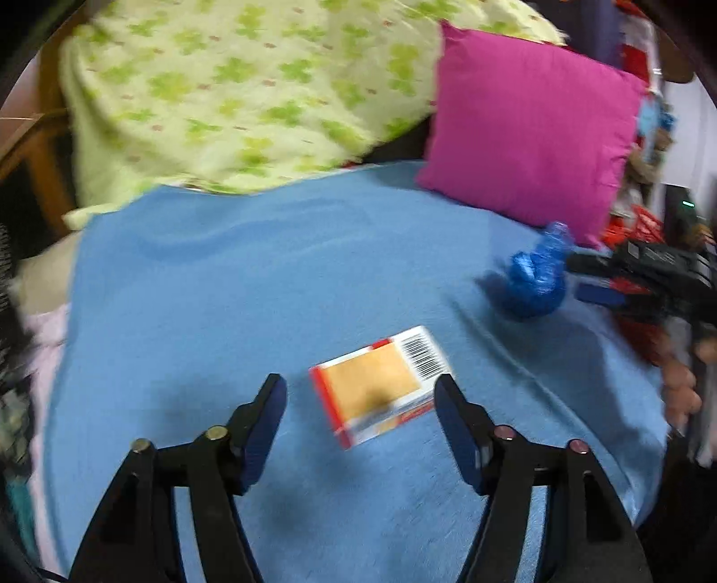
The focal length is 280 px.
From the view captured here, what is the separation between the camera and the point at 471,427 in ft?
0.254

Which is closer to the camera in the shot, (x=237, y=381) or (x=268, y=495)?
(x=268, y=495)

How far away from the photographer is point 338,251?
0.346m

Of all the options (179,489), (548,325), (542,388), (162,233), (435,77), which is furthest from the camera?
(435,77)

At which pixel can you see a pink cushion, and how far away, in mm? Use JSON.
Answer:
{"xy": [533, 130], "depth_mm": 289}

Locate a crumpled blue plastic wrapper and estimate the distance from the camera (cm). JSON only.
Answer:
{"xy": [536, 276], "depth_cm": 22.6}

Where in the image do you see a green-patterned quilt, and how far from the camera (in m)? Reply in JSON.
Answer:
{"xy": [233, 90], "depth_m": 0.537}

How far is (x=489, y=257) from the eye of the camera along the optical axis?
333 mm

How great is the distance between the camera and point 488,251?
343 mm

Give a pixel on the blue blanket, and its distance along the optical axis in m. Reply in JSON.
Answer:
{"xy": [278, 278], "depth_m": 0.314}

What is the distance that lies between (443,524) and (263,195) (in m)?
0.577

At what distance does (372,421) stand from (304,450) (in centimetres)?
6.6

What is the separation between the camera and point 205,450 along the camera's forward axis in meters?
0.064

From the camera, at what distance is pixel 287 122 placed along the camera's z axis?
2.051 ft

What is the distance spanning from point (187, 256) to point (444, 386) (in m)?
0.398

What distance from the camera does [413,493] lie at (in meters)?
0.154

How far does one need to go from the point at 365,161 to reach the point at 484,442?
0.809 meters

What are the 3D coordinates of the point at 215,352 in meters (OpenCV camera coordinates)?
(-0.140, 0.044, 0.242)

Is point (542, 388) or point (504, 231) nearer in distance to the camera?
point (542, 388)

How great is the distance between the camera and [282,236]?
379 millimetres

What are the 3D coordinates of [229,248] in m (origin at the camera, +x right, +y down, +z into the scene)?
(-0.188, -0.086, 0.366)
